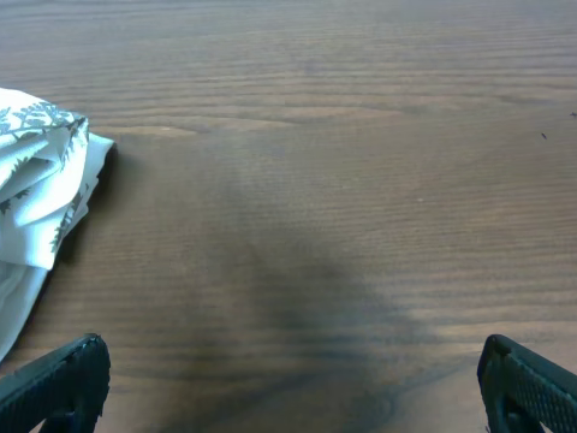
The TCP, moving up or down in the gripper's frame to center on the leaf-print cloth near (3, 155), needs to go 2.5 cm up.
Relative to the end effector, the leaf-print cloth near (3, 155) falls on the left.
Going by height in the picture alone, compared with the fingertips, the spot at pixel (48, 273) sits higher.
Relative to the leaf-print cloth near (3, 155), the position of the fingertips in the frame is lower.
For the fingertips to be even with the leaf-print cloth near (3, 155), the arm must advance 8.4 cm.
